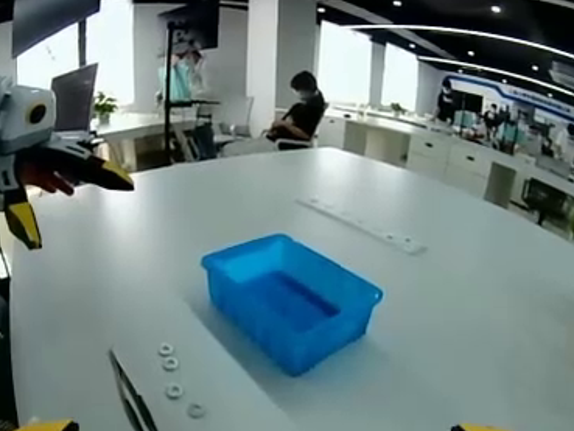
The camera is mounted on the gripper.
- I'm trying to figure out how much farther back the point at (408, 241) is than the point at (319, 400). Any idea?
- 0.317 m
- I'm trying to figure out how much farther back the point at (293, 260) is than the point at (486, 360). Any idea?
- 0.118 m
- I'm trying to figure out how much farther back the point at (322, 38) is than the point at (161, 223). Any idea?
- 4.029 m
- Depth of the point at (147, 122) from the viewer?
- 2.507 m
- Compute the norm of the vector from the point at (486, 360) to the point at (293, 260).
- 0.267 m
